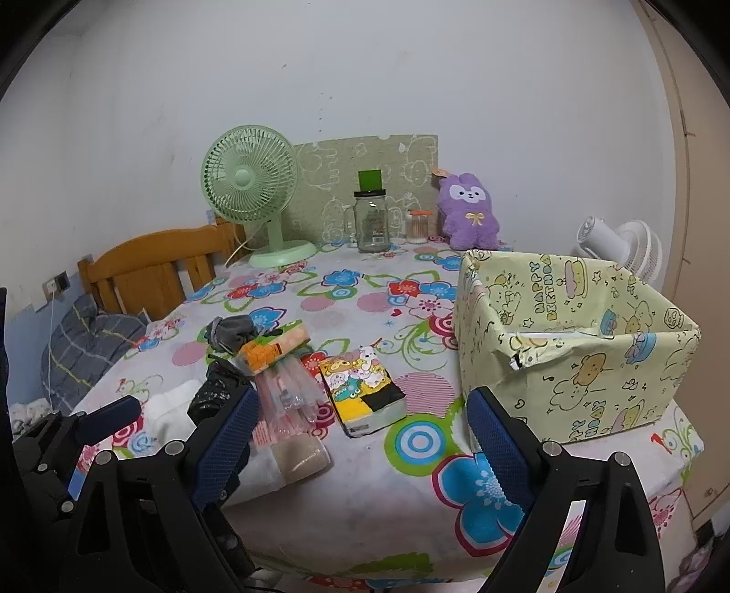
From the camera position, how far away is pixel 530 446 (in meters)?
0.068

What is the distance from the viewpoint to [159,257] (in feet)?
2.506

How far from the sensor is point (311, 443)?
0.168m

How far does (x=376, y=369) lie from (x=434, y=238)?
564 millimetres

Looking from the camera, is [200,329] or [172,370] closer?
[172,370]

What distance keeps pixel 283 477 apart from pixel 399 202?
0.698 meters

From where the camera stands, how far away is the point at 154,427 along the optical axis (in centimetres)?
17.5

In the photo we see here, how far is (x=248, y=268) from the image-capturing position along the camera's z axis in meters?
0.621

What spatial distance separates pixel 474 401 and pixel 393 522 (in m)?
0.098

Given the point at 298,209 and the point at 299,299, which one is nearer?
the point at 299,299

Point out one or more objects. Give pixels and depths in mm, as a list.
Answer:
- yellow gift-wrapped box (575,365): 118 mm
- cartoon tissue pack (365,388): 214 mm

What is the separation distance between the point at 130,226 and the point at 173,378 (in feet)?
2.912

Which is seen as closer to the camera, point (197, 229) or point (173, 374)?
point (173, 374)

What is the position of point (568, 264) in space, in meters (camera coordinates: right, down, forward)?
(0.211, -0.050, 0.229)

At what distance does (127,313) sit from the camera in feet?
2.903

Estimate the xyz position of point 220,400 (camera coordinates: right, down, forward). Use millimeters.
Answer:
(-103, 64, 178)

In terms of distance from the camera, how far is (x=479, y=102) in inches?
21.44

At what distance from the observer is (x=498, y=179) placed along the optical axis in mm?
643
